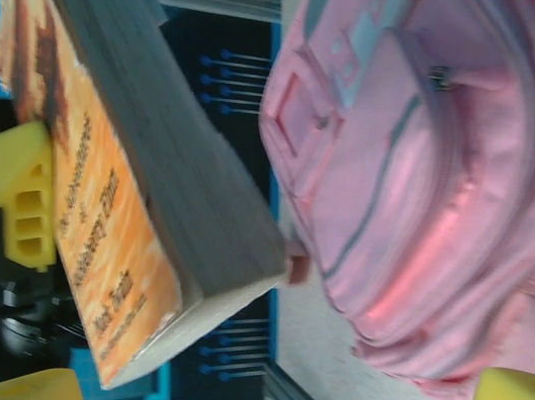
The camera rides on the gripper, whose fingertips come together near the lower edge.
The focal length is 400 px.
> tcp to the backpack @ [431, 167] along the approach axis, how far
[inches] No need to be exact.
6
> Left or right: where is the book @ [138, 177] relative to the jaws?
left
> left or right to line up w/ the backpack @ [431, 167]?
right
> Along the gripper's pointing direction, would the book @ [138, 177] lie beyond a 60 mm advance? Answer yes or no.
no
